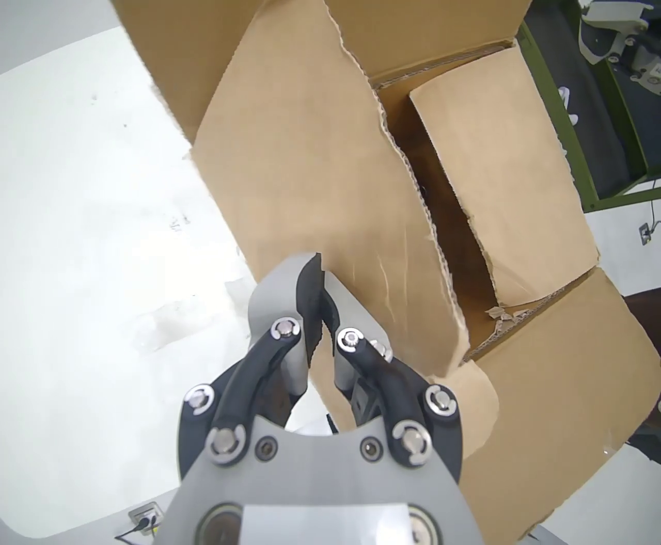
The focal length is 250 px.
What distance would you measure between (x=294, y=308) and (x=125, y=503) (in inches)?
17.02

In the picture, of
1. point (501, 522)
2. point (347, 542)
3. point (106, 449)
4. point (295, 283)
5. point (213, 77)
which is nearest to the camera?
point (347, 542)

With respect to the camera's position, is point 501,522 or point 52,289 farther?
point 52,289

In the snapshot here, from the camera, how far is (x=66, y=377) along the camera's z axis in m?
0.280

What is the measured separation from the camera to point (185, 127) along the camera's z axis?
0.150 metres

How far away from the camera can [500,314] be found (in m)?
0.222

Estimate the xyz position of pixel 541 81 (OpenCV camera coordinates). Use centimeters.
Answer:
(62.2, -54.7, 62.7)

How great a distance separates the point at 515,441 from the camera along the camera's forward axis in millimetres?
176

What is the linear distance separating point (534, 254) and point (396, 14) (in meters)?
0.225

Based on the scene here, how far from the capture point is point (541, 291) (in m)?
0.219

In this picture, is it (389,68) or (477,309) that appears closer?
(389,68)

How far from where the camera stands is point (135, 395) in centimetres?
29.7

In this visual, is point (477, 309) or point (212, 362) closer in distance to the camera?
point (477, 309)

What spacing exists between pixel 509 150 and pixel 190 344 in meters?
0.408

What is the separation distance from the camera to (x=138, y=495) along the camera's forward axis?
0.972 feet

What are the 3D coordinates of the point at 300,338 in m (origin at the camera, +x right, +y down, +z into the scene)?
(-0.008, 0.023, 0.088)

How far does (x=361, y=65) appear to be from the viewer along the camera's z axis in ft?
0.550

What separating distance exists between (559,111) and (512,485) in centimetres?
92.9

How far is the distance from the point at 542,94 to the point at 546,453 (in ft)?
3.036

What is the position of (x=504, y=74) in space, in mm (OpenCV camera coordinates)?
(165, -182, 205)

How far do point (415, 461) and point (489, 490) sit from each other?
0.615ft

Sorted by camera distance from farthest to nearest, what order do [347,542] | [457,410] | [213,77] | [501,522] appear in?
[501,522] > [213,77] > [457,410] > [347,542]

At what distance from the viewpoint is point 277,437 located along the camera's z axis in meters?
0.062
